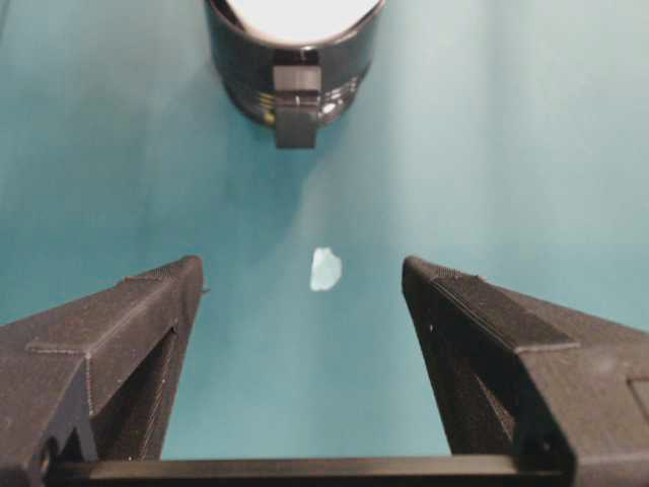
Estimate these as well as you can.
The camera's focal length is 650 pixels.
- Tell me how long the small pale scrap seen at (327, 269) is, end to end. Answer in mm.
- 19 mm
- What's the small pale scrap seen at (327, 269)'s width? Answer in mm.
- 13 mm
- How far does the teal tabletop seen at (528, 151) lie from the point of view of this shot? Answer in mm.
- 287 mm
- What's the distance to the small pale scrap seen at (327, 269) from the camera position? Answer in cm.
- 26.5 cm
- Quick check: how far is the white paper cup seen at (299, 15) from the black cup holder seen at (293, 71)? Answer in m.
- 0.019 m
